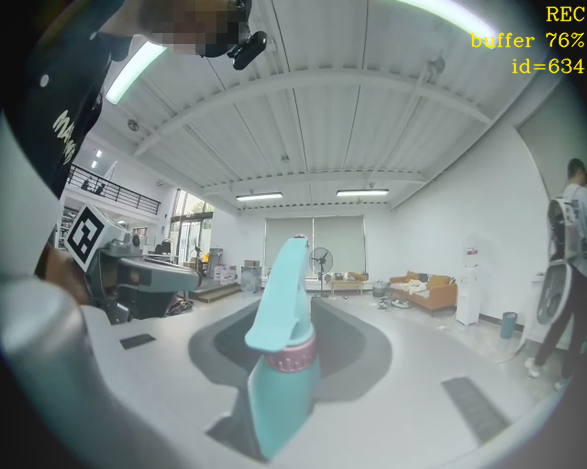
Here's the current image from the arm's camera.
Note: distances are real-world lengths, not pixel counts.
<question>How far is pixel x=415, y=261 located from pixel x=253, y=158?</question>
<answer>4.47 m</answer>
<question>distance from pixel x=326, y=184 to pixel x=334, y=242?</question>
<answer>2.04 m</answer>
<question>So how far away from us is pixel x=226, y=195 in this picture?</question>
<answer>3.89 m</answer>
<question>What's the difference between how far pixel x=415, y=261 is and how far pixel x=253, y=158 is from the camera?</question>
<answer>0.57 m</answer>
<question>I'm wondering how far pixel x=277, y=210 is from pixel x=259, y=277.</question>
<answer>2.43 m</answer>
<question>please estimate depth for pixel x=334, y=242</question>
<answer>4.51 m</answer>
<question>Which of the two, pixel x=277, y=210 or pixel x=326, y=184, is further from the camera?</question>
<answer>pixel x=277, y=210</answer>
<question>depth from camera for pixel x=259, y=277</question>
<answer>4.37 m</answer>
